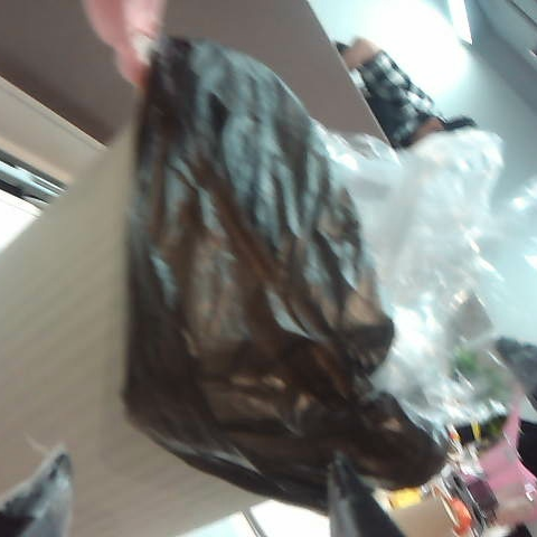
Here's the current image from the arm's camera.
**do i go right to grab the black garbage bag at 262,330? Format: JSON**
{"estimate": true}

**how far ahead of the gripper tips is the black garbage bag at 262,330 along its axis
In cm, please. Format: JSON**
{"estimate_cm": 5.9}

